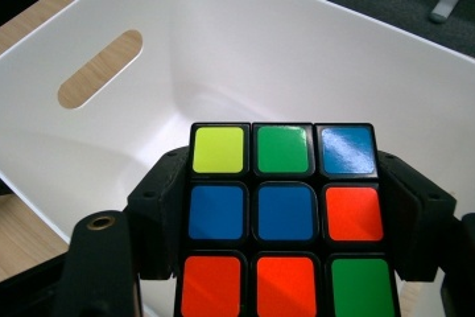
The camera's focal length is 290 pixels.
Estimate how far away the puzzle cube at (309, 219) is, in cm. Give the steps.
True span: about 5.6 cm
Endpoints: (185, 219), (381, 219)
Span in pixels = 381 - 185 = 196 px
Distance from the camera = focal length * true span / span in pixels = 290 * 5.6 / 196 = 8.3 cm
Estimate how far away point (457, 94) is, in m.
0.165
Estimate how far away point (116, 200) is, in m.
0.271
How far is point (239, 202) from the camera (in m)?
0.084
